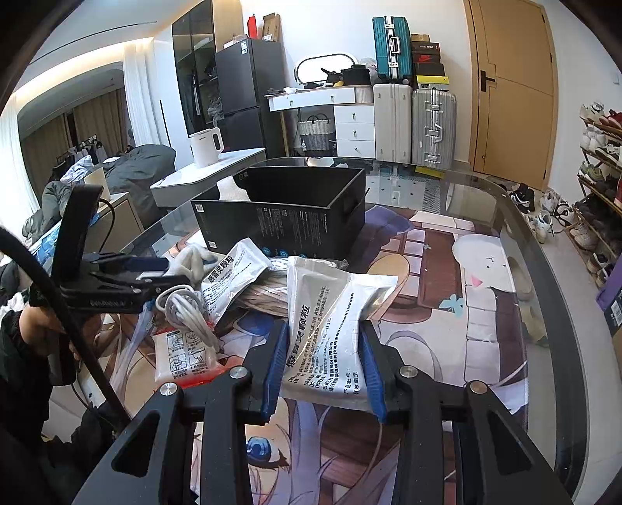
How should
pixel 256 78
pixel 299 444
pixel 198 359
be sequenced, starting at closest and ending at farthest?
pixel 299 444 → pixel 198 359 → pixel 256 78

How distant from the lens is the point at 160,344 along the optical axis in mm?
147

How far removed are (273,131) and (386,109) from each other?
3.817ft

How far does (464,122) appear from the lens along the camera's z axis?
5.276 ft

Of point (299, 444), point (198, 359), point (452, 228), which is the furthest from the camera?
point (452, 228)

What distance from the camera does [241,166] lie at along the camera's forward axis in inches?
46.33

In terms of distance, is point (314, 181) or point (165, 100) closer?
point (314, 181)

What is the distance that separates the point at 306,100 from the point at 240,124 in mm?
785

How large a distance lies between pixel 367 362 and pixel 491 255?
9.61 inches

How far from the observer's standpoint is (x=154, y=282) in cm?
17.9

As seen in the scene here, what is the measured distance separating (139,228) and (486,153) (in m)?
2.628

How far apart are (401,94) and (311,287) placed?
190.4cm

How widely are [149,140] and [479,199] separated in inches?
152.68

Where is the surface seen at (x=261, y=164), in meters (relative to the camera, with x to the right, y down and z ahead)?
(-0.187, -0.318, 0.655)

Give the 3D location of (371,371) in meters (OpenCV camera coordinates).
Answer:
(0.018, 0.039, 0.084)

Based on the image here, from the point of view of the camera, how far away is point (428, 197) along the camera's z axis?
0.374 meters

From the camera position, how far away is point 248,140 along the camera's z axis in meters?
2.102

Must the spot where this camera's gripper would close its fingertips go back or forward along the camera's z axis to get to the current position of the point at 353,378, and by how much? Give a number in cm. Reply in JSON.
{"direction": "back", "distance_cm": 3.4}

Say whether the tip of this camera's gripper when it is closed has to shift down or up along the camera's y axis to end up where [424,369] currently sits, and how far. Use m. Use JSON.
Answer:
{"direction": "down", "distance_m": 0.035}

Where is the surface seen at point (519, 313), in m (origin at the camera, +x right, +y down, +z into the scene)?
(0.189, 0.042, 0.168)

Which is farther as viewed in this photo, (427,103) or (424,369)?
(427,103)

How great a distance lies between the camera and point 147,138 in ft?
7.725

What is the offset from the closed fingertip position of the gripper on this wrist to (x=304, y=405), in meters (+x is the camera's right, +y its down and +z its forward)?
(-0.013, 0.052, 0.007)

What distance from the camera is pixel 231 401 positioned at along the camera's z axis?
6.1 cm

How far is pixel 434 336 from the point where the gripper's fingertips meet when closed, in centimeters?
9.6

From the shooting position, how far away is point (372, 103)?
60.26 inches
